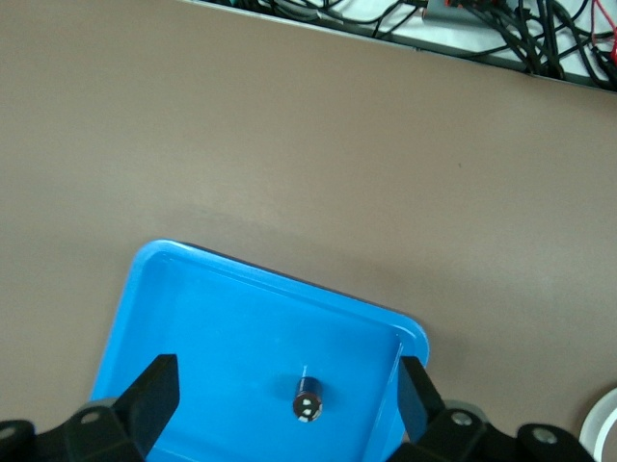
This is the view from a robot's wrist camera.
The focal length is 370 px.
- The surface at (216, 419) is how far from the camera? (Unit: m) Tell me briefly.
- From where the picture was taken, the surface at (216, 419) is about 0.429 meters away.
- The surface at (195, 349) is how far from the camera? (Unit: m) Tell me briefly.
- From where the picture was taken, the surface at (195, 349) is about 0.431 meters away.
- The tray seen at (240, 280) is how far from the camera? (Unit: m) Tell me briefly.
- From where the picture was taken, the tray seen at (240, 280) is about 0.429 meters away.
